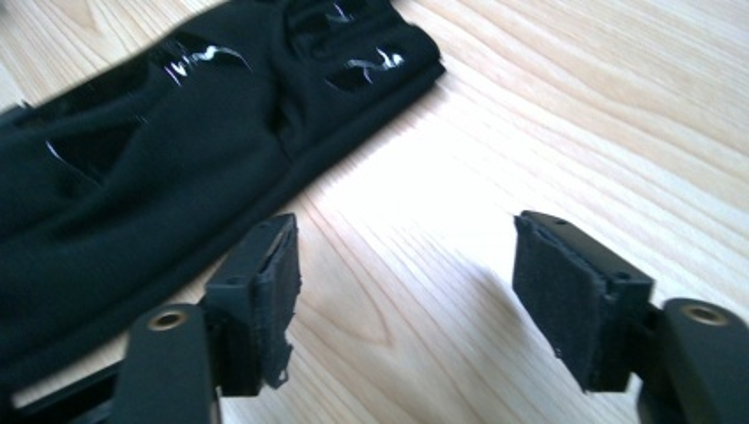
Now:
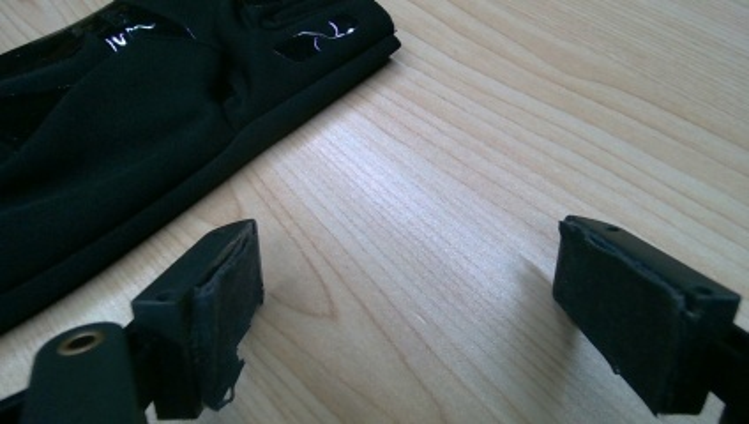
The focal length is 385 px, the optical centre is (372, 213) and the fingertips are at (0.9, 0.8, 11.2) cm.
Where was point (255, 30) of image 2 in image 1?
[307, 60]
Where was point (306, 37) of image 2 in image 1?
[356, 69]
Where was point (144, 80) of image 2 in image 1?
[207, 113]
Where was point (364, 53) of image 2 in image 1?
[410, 82]
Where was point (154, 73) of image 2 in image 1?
[215, 105]
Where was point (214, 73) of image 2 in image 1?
[270, 104]
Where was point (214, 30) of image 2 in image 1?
[268, 60]
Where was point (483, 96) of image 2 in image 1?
[526, 123]
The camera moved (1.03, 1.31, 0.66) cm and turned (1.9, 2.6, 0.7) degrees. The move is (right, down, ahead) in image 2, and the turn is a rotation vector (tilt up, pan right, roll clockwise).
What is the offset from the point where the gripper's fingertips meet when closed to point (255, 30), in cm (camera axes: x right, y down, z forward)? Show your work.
Match in image 1: (307, 60)
Lens distortion: small
Without the rotation = (307, 60) rotated by (-1.9, -2.6, -0.7) degrees = (288, 74)
Shift in y = 74 - 30 = 44 px
Pixels from centre = 74 - 213 = -139 px
Depth = (focal length × move down - pixels from centre × move ahead) / shift = (385 × 1.31 - (-139) × 0.66) / 44 = (504.35 - (-91.74)) / 44 = 596.09 / 44 = 13.5 cm
Right of the camera = (x - centre x) × depth / focal length = (255 - 372) × 13.5 / 385 = -4.1 cm
Down from the camera = (y - centre y) × depth / focal length = (30 - 213) × 13.5 / 385 = -6.4 cm
From the fingertips = (right, down, depth) - fingertips = (-4.1, -6.4, 13.5) - (0.9, 0.8, 11.2) = (-5.0, -7.2, 2.3) cm
If I closed now, would that point be between the fingertips? no
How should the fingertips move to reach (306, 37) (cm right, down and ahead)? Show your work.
Match in image 1: (356, 69)
Lens distortion: small
Without the rotation = (356, 69) rotated by (-1.9, -2.6, -0.7) degrees = (337, 83)
Shift in y = 83 - 37 = 46 px
Pixels from centre = 83 - 213 = -130 px
Depth = (focal length × move down - pixels from centre × move ahead) / shift = (385 × 1.31 - (-130) × 0.66) / 46 = (504.35 - (-85.8)) / 46 = 590.15 / 46 = 12.8 cm
Right of the camera = (x - centre x) × depth / focal length = (306 - 372) × 12.8 / 385 = -2.2 cm
Down from the camera = (y - centre y) × depth / focal length = (37 - 213) × 12.8 / 385 = -5.9 cm
From the fingertips = (right, down, depth) - fingertips = (-2.2, -5.9, 12.8) - (0.9, 0.8, 11.2) = (-3.1, -6.7, 1.6) cm
If I closed now, would that point be between the fingertips? no
